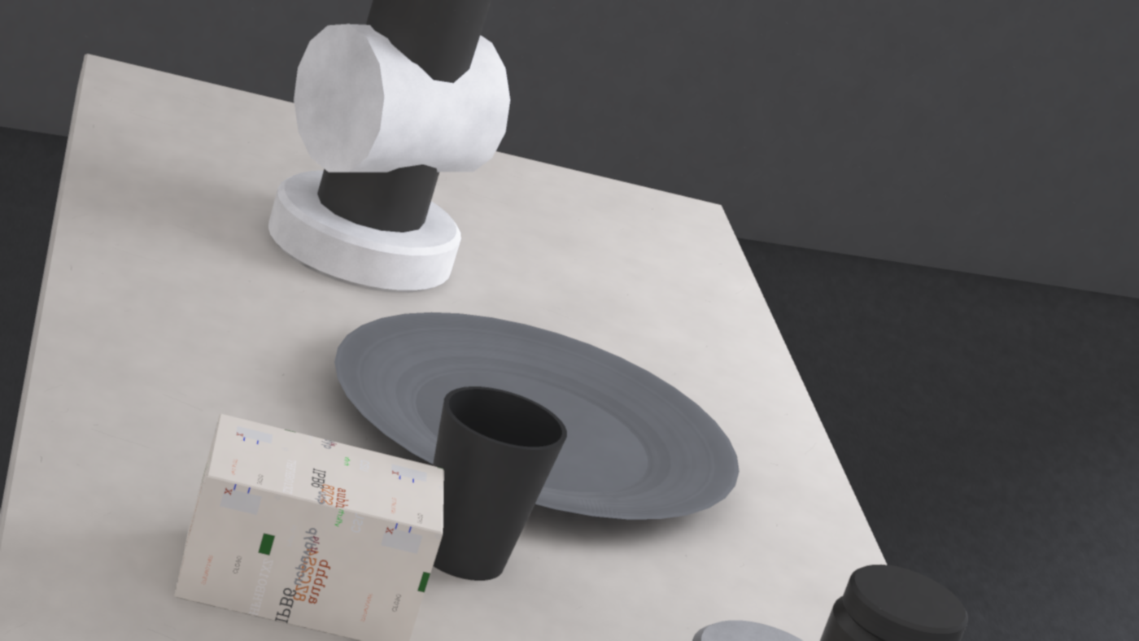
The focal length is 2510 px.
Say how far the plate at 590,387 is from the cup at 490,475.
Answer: 1.0 ft
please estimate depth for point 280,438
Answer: 4.4 ft
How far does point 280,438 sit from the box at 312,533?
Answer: 0.2 ft
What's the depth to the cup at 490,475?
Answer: 4.5 ft
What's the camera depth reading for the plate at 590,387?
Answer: 5.5 ft
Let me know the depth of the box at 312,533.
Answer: 4.2 ft
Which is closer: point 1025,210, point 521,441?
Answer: point 521,441
